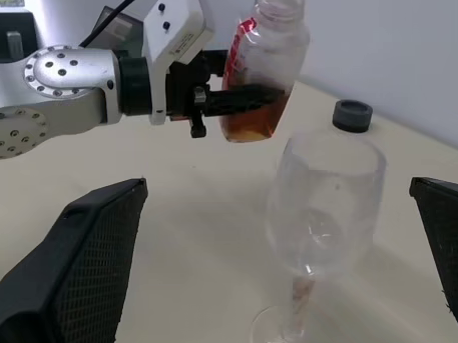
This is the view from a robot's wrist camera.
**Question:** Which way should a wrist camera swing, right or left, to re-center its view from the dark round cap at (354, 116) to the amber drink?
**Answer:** Left.

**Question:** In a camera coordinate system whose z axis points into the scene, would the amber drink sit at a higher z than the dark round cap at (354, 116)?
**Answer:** No.

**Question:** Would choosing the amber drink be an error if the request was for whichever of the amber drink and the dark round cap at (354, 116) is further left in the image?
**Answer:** No.

